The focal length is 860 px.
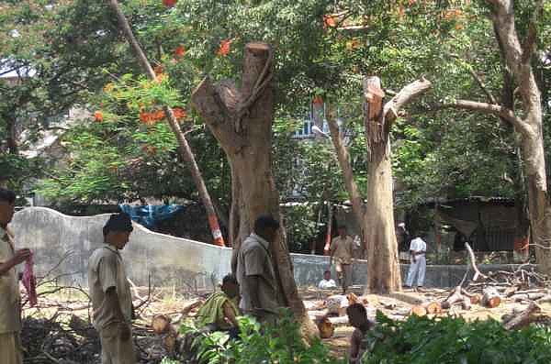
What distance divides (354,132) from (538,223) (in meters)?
8.18

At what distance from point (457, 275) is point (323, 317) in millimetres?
8192

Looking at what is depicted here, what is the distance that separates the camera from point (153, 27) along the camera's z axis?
2498 centimetres

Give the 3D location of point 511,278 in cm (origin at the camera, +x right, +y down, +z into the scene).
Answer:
(470, 192, 1703)

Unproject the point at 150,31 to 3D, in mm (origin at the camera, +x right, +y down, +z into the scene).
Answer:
(-3646, -4381, 24938)

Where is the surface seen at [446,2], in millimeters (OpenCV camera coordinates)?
(3312, -3481, 16578)

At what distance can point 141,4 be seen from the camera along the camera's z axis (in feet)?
82.9

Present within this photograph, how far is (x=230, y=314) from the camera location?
333 inches

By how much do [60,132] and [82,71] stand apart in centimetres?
404

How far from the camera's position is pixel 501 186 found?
22.9 metres

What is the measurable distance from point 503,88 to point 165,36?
33.0 feet

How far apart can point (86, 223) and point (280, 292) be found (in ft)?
38.3

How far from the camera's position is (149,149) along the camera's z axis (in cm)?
2350

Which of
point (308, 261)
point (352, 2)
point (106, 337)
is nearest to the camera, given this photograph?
point (106, 337)

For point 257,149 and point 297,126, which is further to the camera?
point 297,126

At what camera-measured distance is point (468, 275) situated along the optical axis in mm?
18766

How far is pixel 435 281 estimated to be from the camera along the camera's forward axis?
800 inches

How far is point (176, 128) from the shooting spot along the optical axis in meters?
20.5

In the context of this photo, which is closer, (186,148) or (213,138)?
(186,148)

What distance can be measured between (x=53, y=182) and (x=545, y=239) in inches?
550

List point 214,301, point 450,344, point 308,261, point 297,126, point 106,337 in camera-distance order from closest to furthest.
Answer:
point 450,344 → point 106,337 → point 214,301 → point 308,261 → point 297,126

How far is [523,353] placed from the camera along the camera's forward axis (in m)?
4.69

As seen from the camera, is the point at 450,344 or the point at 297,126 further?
the point at 297,126
